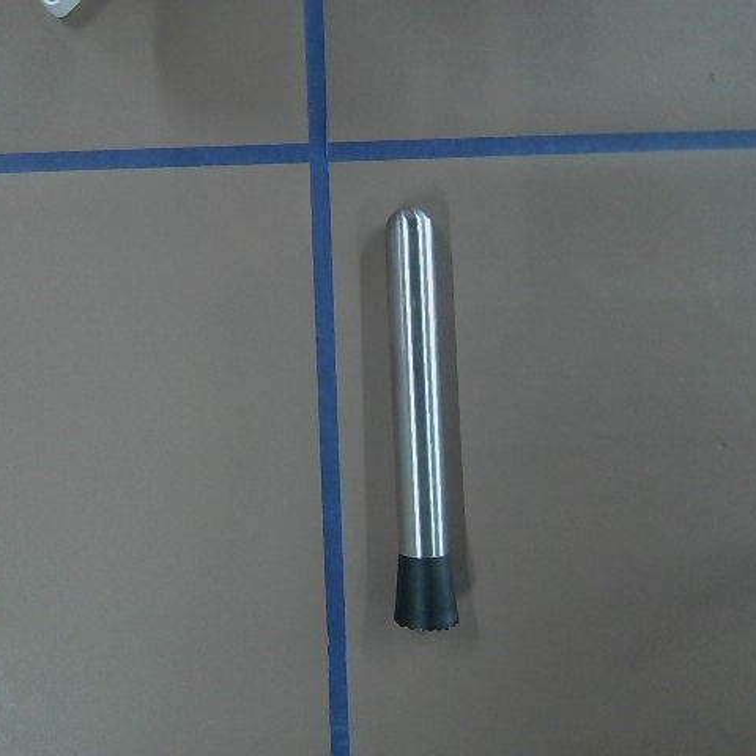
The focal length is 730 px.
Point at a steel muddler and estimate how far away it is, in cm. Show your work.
Location: (419, 426)
Edges: (418, 208), (426, 630)
Size in pixels = √((426 − 418)² + (630 − 208)²) = 422 px
Physical size ≈ 20.8 cm
Depth = focal length × physical size ÷ size in pixels = 730 × 20.8 ÷ 422 = 36.0 cm
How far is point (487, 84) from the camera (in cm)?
37.6
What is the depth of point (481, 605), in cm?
38.5
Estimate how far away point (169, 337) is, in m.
0.377
